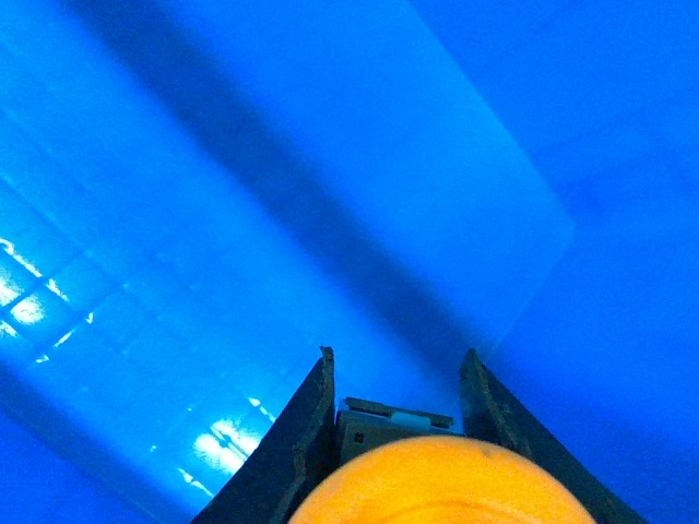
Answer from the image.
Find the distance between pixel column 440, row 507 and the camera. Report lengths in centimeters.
The camera is separated from pixel column 440, row 507 by 5.6 cm.
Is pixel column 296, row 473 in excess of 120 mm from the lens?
no
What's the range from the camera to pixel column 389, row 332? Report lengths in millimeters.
The depth of pixel column 389, row 332 is 257 mm.
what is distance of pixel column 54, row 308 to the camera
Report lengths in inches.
The camera is separated from pixel column 54, row 308 by 8.1 in.
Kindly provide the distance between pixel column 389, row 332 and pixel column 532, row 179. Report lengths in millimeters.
Measured point to point, pixel column 389, row 332 and pixel column 532, row 179 are 136 mm apart.
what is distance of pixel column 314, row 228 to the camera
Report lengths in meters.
Pixel column 314, row 228 is at a depth of 0.245 m.
